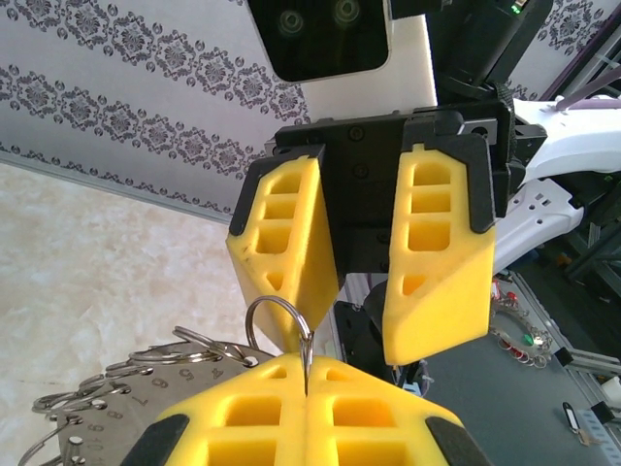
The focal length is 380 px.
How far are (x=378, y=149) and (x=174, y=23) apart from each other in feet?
1.691

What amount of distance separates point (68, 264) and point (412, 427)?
1.657 ft

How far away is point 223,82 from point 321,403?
0.596 m

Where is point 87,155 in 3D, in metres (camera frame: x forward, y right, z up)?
(0.644, -0.368, 0.137)

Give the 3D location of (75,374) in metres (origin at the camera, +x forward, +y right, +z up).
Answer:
(0.375, -0.227, -0.137)

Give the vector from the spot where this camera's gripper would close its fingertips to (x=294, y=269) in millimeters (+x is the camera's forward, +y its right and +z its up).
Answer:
(12, -3, 25)

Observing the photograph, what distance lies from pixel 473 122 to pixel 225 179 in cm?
59.4

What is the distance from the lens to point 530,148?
0.259m

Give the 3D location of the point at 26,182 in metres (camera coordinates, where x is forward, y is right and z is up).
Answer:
(0.533, -0.392, 0.077)

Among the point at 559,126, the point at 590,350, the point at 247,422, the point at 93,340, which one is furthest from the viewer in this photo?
the point at 590,350

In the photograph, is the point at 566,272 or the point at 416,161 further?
the point at 566,272

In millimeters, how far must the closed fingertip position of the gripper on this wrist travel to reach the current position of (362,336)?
453

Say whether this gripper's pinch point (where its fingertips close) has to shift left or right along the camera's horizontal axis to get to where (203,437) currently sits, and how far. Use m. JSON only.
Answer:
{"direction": "left", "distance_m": 0.017}

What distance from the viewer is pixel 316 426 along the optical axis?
62mm

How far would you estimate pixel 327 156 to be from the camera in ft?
0.478

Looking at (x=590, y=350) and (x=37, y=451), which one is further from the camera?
(x=590, y=350)

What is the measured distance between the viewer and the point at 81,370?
0.380m

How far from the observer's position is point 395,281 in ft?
0.302

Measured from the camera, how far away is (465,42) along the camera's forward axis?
0.594 feet

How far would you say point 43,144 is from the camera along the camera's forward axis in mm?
623

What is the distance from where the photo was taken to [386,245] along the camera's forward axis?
16.1 centimetres

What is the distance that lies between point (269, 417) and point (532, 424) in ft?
2.215

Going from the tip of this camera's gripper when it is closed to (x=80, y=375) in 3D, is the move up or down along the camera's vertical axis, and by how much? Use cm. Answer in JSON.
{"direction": "down", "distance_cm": 10.4}

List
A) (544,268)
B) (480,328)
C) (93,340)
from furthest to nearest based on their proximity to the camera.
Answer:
(544,268) > (93,340) > (480,328)

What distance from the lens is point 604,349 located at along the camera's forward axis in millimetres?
2637

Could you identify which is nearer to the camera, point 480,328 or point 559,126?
point 480,328

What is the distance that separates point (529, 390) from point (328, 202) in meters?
0.682
